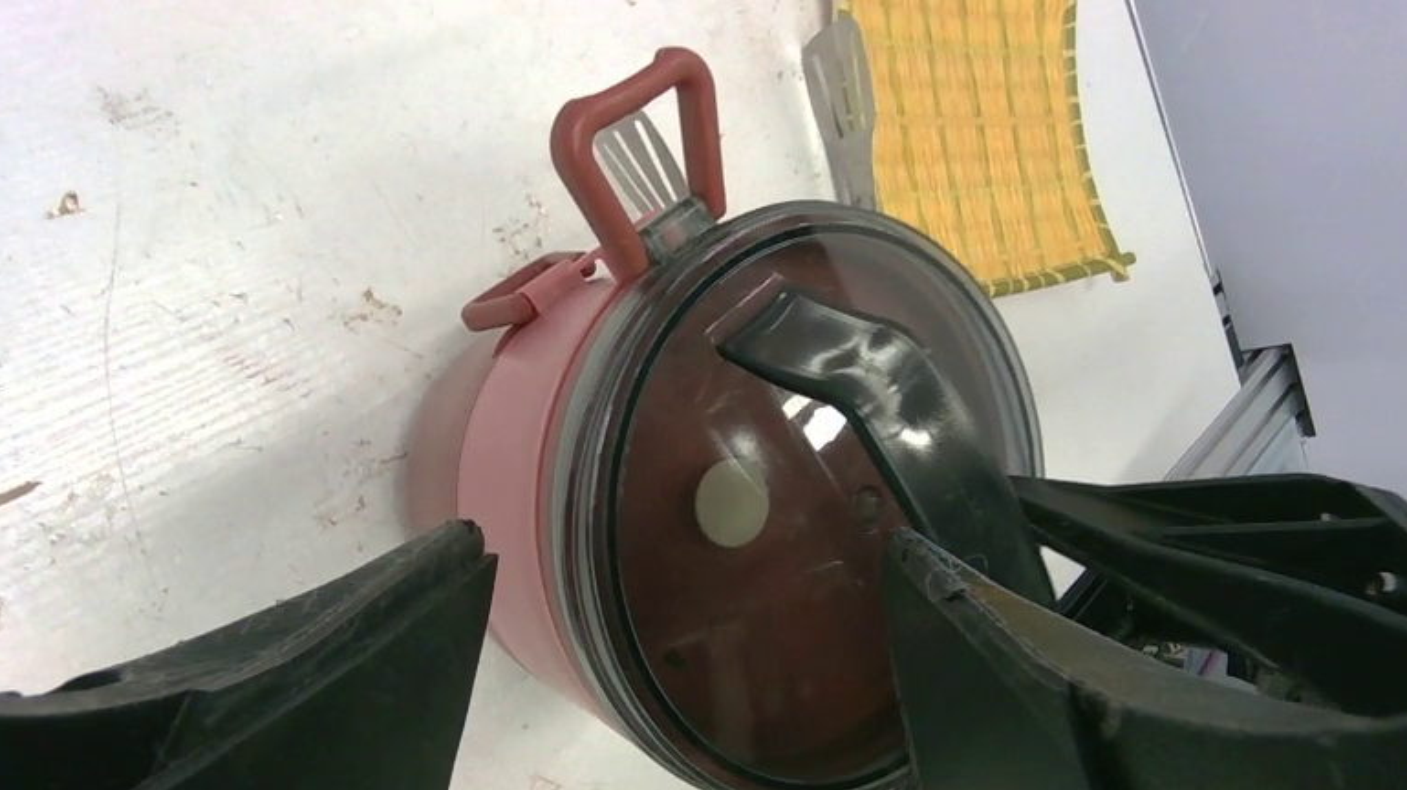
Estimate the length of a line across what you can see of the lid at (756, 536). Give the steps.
Physical span: about 13.3 cm
Edges: (663, 742), (899, 223)
Span in pixels = sqrt((899 - 663)^2 + (742 - 223)^2) = 570 px
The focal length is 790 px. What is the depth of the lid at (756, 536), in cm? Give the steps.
Distance from the camera = focal length * physical span / span in pixels = 790 * 13.3 / 570 = 18.4 cm
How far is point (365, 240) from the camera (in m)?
0.299
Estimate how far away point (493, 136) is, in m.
0.325
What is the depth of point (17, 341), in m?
0.245
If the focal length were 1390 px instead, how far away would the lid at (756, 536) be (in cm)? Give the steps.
Distance from the camera = focal length * physical span / span in pixels = 1390 * 13.3 / 570 = 32.4 cm
